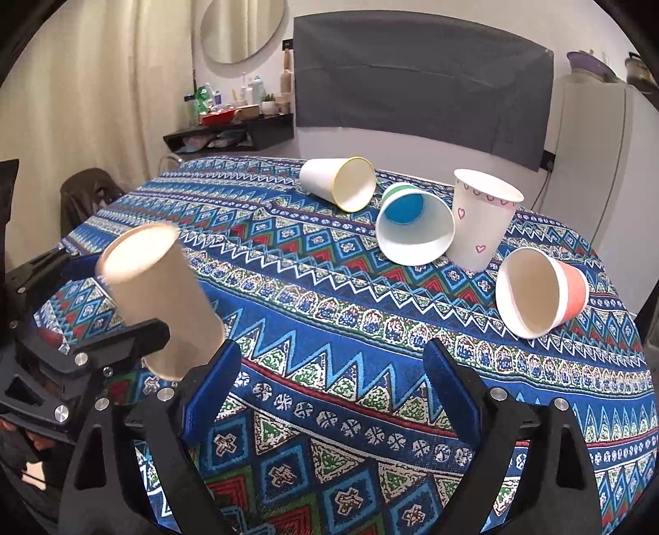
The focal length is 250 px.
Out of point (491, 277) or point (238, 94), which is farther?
point (238, 94)

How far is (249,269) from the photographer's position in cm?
23.0

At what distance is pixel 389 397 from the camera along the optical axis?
0.14m

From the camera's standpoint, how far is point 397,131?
94.3 centimetres

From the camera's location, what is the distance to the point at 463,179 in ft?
0.63

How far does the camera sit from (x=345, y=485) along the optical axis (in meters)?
0.10

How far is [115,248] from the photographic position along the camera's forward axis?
0.11 m

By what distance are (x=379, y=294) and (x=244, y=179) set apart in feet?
1.20

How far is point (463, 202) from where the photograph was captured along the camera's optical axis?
0.20 m

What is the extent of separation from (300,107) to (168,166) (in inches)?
28.31

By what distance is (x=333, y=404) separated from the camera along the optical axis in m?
0.14

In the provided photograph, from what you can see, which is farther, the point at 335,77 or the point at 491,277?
the point at 335,77

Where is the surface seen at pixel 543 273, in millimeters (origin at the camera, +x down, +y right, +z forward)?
(0, 169, 146)

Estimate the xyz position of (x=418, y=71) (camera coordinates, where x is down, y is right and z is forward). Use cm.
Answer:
(-82.5, 36.5, 73.8)

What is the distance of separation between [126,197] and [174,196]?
189 millimetres

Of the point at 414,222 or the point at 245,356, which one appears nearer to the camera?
the point at 245,356

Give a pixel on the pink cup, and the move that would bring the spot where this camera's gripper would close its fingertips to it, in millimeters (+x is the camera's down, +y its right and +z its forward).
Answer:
(544, 291), offset (-22, 170, 17)

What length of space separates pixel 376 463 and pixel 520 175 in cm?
119.9
